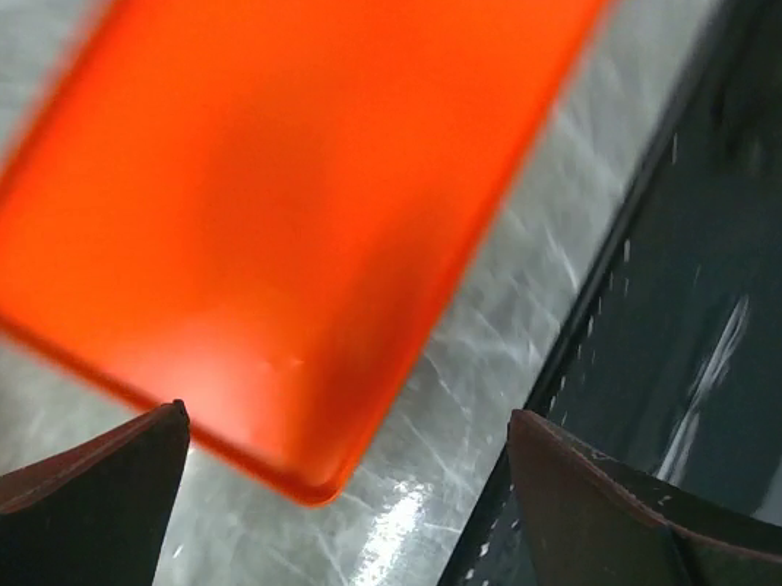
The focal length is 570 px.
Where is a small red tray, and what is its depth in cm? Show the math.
Position in the image: (233, 224)
Endpoints: (88, 43), (467, 259)
Apparent size = sqrt((467 - 88)**2 + (259 - 43)**2) = 436 px
Physical size ~ 20.4 cm
Distance = focal length * physical size / apparent size = 570 * 20.4 / 436 = 26.7 cm
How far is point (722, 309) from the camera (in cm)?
27.8
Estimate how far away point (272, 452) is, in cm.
26.5
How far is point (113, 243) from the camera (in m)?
0.26
